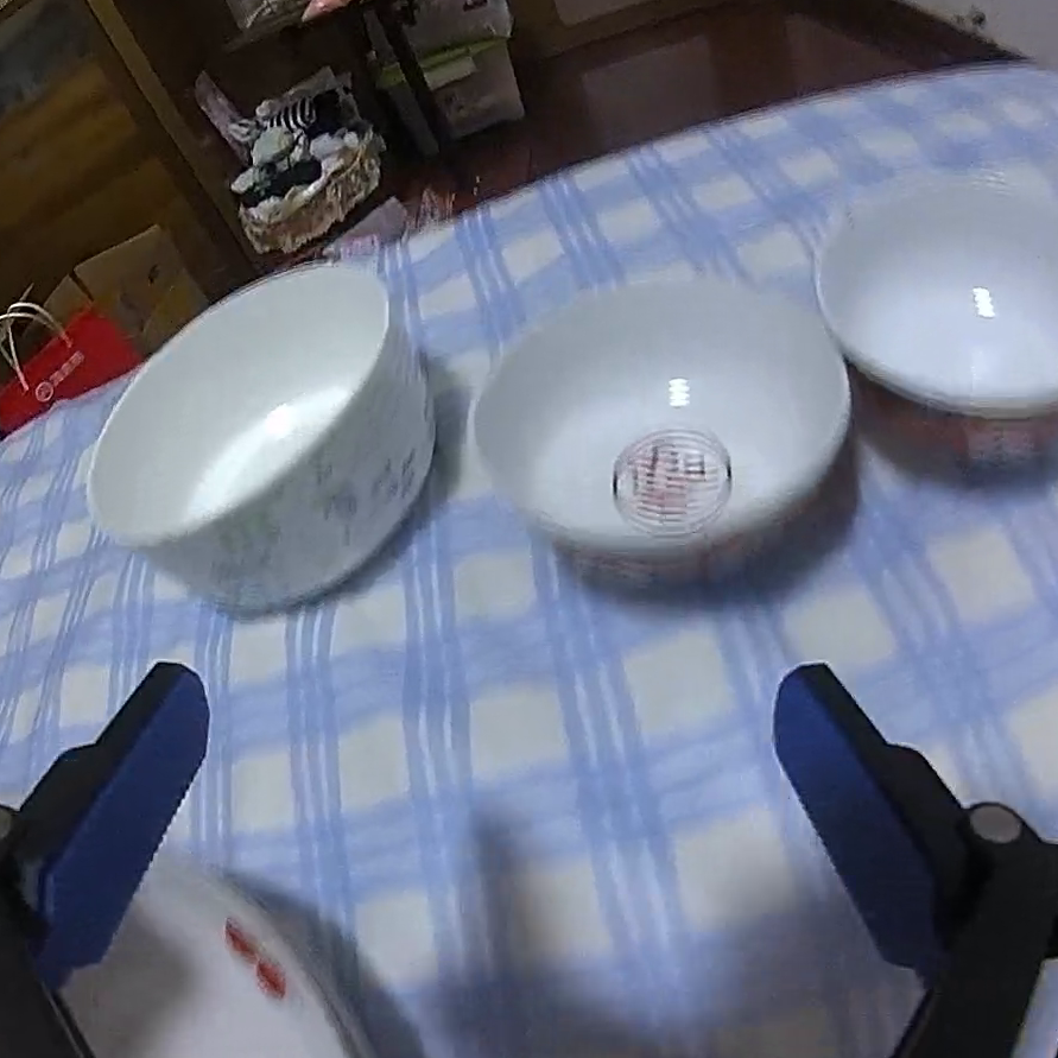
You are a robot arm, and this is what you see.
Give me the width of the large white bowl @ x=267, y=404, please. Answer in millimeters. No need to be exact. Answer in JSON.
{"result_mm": 122}

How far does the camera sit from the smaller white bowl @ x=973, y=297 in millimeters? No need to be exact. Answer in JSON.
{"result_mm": 219}

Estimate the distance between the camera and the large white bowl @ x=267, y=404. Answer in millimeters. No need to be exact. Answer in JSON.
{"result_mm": 347}

